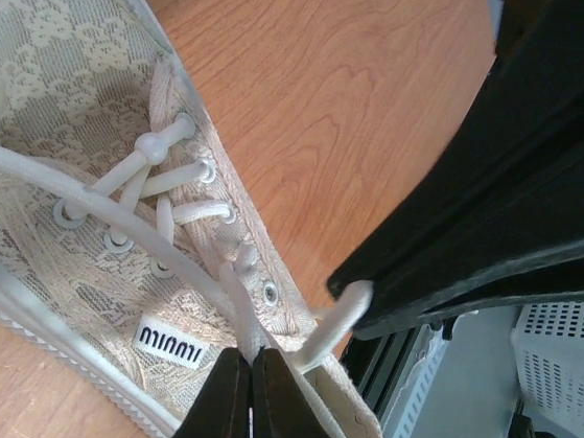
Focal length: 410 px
To remove the shoe from the shot by discarding one half, right or left, which half goes?
Answer:
left
To set a sponge in the opposite half of the image from the shoe, should the robot put it in the right or left half?
Answer:
right
